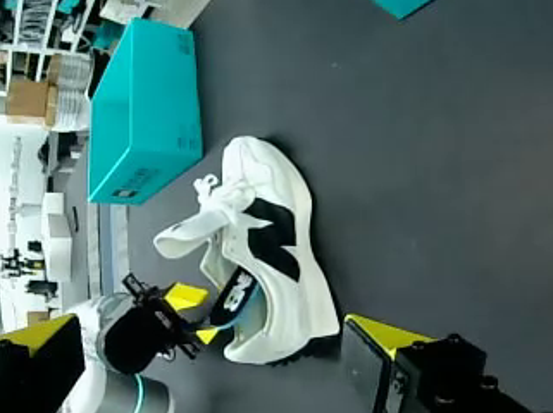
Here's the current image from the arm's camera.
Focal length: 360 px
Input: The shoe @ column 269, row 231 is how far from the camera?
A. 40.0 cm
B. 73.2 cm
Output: A
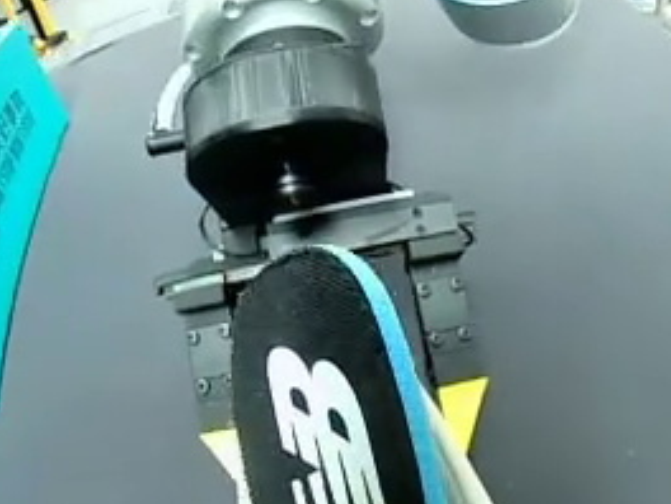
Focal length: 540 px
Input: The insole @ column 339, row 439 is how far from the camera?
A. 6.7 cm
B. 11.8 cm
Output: B
